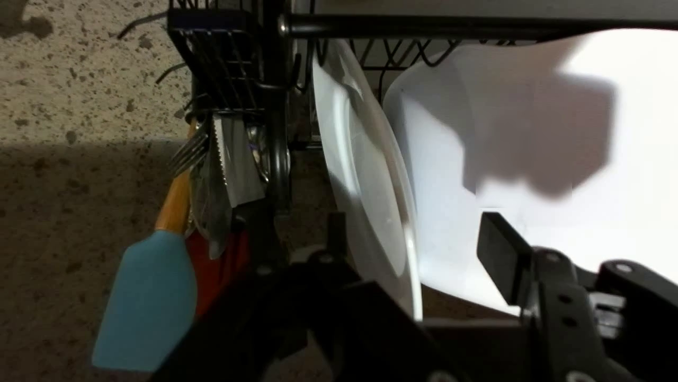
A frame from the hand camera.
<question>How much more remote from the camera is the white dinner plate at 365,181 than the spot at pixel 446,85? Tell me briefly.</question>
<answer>0.096 metres farther.</answer>
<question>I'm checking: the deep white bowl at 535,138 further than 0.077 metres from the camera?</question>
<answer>Yes</answer>
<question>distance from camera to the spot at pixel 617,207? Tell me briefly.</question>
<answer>About 0.173 metres.</answer>
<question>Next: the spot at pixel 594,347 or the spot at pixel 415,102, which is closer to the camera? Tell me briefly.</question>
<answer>The spot at pixel 594,347 is closer to the camera.</answer>
